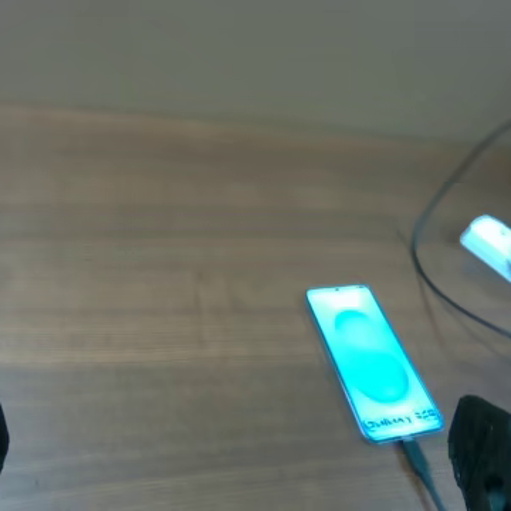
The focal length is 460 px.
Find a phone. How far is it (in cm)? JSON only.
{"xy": [392, 403], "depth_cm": 36.6}
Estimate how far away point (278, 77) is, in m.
0.617
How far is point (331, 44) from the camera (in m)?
0.592
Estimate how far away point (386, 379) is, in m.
0.381
